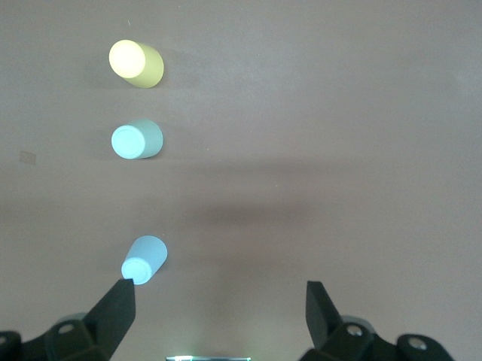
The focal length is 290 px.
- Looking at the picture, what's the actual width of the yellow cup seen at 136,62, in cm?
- Approx. 6.6 cm.
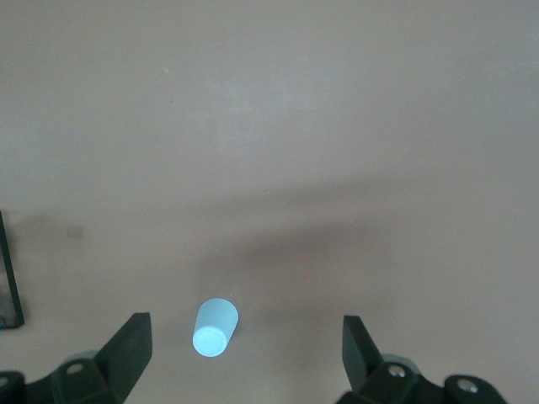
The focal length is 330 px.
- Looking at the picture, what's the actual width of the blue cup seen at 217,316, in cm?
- Approx. 6.3 cm.
